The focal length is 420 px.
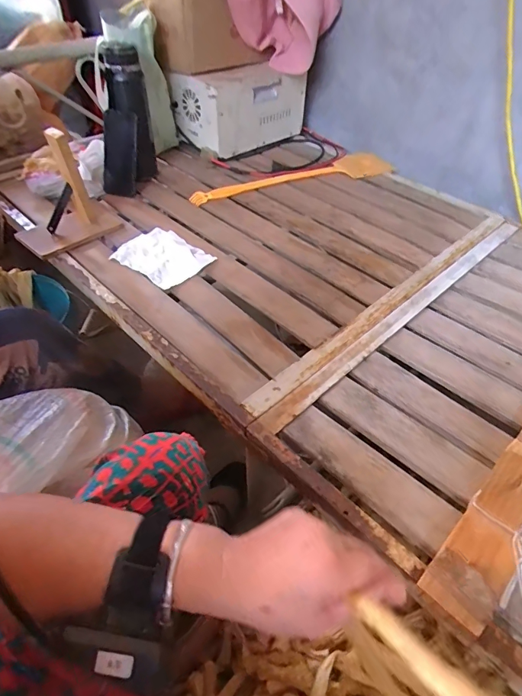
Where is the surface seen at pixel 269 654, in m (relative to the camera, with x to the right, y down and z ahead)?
(0.010, 0.332, 0.460)

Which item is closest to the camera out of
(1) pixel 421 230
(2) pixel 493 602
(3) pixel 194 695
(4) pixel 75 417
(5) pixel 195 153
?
(2) pixel 493 602

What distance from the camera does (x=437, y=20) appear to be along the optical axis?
877mm

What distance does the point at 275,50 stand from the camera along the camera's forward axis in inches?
41.86

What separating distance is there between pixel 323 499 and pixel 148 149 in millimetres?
798

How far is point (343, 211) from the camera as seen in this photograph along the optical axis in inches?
36.54

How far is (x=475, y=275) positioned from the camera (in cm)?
76.8

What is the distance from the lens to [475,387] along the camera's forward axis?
0.599 meters

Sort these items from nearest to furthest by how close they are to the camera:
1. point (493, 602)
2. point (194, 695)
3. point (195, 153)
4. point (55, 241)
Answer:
point (493, 602) < point (194, 695) < point (55, 241) < point (195, 153)

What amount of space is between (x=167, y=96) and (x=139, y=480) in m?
1.004

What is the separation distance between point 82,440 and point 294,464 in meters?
0.278

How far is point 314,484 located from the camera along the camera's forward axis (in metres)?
0.483

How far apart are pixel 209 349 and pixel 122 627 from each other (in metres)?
0.387

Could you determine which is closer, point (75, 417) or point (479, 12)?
point (75, 417)

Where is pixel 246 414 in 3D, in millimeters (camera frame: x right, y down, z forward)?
(-18, 86, 555)

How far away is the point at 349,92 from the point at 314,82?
0.095 metres

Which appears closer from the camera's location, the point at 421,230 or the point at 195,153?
the point at 421,230

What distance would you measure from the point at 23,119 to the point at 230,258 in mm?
673

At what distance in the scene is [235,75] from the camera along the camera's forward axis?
966 millimetres

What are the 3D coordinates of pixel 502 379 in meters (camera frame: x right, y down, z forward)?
(0.340, 0.045, 0.597)

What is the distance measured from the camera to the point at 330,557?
10.79 inches

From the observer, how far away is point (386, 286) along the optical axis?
739mm

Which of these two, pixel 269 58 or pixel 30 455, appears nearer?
pixel 30 455
